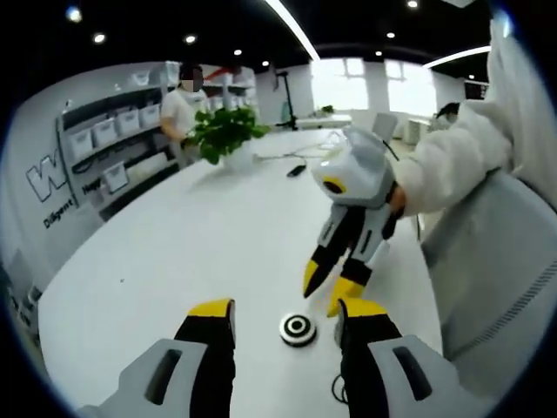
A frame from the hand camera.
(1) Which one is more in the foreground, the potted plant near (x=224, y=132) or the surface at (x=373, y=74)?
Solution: potted plant near (x=224, y=132)
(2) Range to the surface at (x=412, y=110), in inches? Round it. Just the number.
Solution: 140
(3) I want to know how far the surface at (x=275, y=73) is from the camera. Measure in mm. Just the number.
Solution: 1802
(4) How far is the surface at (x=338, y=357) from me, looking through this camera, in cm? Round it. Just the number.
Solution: 15
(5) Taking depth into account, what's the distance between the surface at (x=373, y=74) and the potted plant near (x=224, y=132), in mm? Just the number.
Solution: 5156
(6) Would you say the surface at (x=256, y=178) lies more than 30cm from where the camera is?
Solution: Yes
